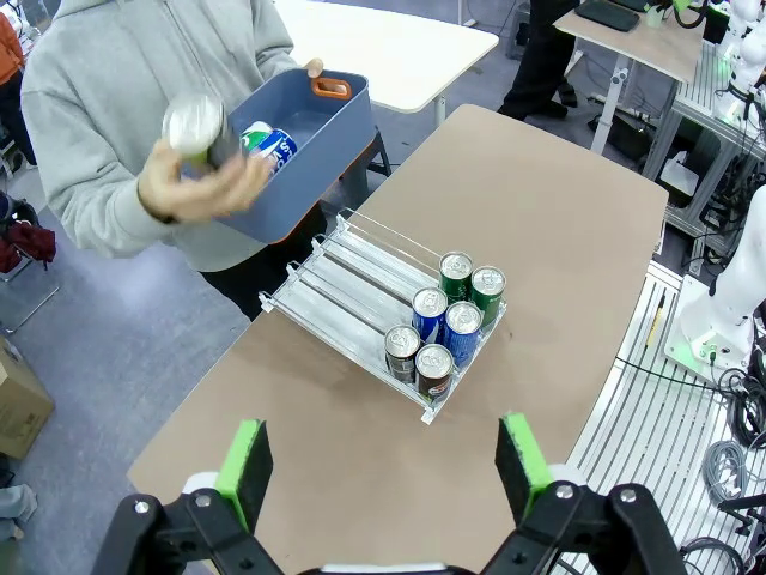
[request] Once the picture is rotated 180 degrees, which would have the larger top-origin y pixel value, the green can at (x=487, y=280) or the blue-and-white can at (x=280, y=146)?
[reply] the blue-and-white can
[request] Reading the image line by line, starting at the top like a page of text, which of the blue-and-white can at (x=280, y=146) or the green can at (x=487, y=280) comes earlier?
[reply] the blue-and-white can
